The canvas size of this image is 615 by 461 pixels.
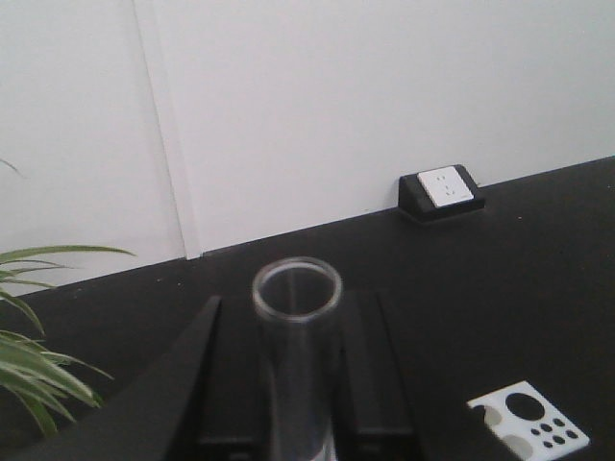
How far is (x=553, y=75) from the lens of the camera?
1.012m

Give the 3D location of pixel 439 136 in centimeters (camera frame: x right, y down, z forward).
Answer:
(29.2, -14.8, 96.8)

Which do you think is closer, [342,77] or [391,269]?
[391,269]

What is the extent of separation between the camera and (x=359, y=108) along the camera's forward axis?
2.885 ft

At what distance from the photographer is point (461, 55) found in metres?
0.914

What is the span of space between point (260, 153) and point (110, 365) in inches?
16.38

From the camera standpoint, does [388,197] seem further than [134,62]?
Yes

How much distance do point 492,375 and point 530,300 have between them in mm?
175

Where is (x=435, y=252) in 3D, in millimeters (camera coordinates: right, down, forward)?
(243, 74, 825)

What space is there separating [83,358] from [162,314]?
0.398 feet

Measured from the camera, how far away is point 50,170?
2.401ft

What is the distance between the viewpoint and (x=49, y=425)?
52.1 centimetres

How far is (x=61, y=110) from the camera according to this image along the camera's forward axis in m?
0.706

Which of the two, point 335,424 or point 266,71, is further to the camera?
point 266,71

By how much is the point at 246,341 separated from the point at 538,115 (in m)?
1.109

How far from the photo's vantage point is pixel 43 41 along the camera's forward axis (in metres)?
0.665

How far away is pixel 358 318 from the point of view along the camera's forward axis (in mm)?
104

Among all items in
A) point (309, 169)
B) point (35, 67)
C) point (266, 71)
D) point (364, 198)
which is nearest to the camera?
point (35, 67)

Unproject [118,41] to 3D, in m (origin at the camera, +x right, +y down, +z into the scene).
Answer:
(-0.259, -0.246, 0.698)

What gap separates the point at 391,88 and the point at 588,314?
1.609ft

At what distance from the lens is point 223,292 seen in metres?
0.757

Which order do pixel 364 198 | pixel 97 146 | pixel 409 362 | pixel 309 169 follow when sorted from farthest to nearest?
1. pixel 364 198
2. pixel 309 169
3. pixel 97 146
4. pixel 409 362

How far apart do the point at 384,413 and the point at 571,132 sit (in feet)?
3.962
